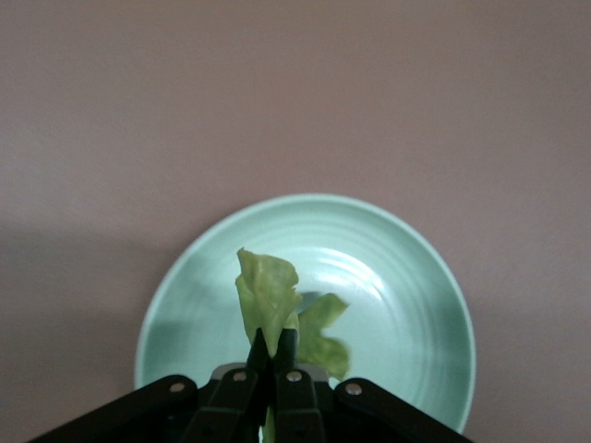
**Question:** the depth at the spot at (283, 296)?
**Answer:** 0.135 metres.

**Question:** Give the pixel coordinates of a plate.
**Answer:** (398, 276)

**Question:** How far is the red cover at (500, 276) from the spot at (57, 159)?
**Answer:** Not visible.

